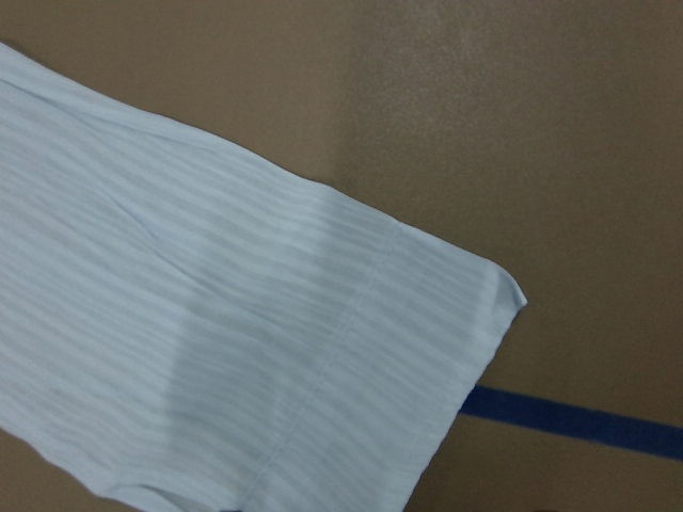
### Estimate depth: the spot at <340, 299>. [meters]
Around 0.160 m.

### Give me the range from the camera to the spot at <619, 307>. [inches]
6.1 in from the camera.

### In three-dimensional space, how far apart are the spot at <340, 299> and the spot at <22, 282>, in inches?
About 4.3 in, straight-line.

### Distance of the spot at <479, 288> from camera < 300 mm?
yep

